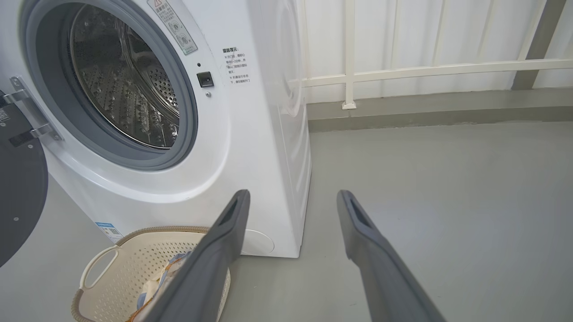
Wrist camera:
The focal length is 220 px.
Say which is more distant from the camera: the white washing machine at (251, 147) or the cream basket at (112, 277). cream basket
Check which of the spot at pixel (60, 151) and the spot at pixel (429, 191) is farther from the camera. spot at pixel (429, 191)
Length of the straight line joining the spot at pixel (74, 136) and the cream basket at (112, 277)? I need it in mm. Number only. 314
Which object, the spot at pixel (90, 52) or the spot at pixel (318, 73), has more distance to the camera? spot at pixel (318, 73)
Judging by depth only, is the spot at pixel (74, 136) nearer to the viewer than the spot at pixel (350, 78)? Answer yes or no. Yes.
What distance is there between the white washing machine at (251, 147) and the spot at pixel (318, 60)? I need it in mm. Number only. 828
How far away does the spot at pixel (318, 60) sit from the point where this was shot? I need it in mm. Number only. 1028
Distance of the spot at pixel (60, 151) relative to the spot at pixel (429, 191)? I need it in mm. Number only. 945
